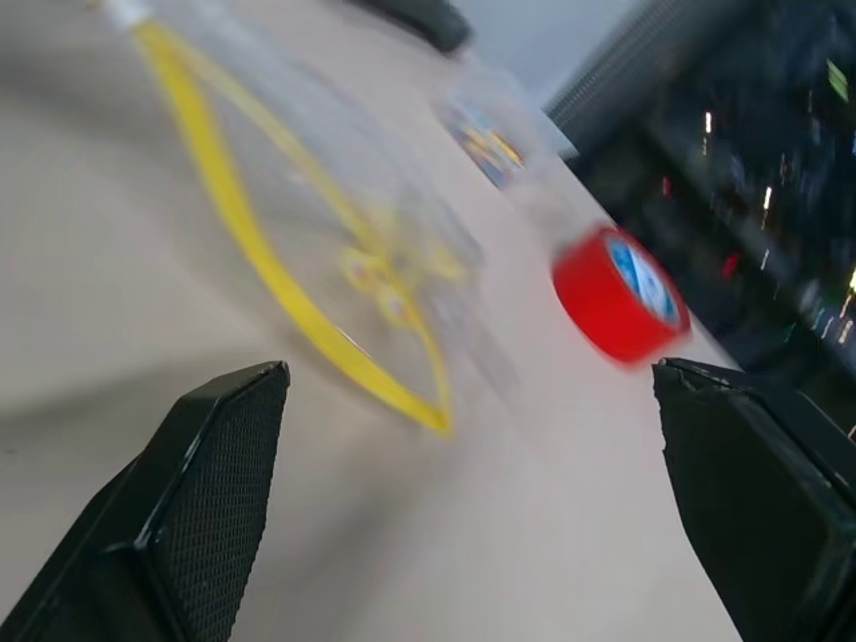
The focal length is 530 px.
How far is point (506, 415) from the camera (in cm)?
25.4
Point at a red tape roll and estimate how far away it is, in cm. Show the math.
Position in the image: (619, 297)
Endpoints: (581, 243), (657, 351)
Size in the image = sqrt((657 - 581)^2 + (351 - 243)^2) = 132 px
True size: about 9.4 cm
Depth = focal length * true size / size in the image = 530 * 9.4 / 132 = 37.7 cm
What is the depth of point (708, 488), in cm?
8.0
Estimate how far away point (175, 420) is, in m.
0.071
